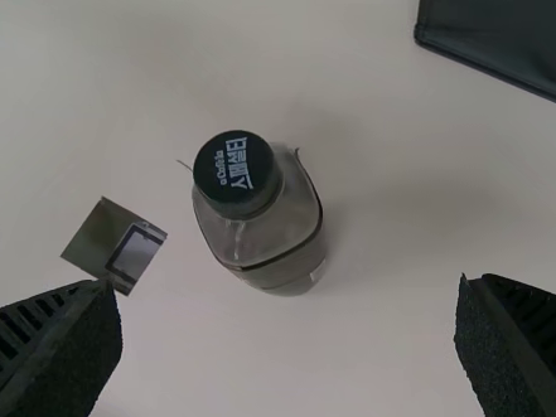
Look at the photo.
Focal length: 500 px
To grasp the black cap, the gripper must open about 3.7 cm.
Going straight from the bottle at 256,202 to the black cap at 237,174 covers 1.5 cm.
